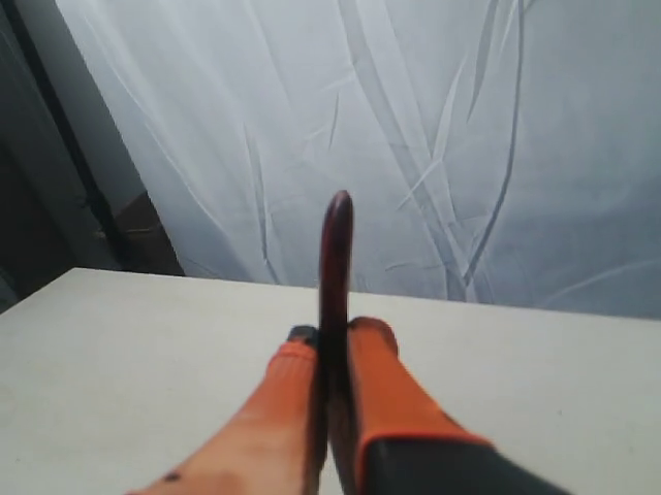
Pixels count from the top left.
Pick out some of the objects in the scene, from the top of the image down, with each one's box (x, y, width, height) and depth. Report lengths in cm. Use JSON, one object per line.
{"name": "white plastic sheet", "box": [58, 0, 603, 317], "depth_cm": 46.8}
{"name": "black metal pole", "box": [0, 0, 135, 269], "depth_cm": 84.6}

